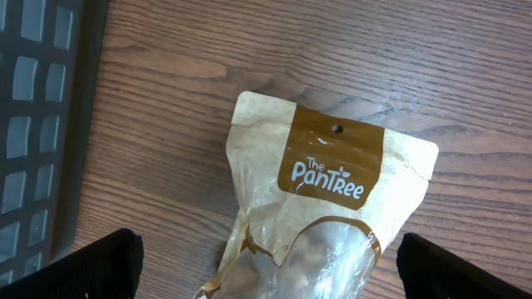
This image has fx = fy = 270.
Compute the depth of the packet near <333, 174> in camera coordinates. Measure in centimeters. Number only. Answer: 18.4
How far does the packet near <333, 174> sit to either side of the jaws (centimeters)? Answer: 4.6 to the right
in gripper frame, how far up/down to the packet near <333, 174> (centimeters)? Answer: 2.3 down
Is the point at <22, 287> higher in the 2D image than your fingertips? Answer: no
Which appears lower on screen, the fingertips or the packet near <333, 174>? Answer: the fingertips
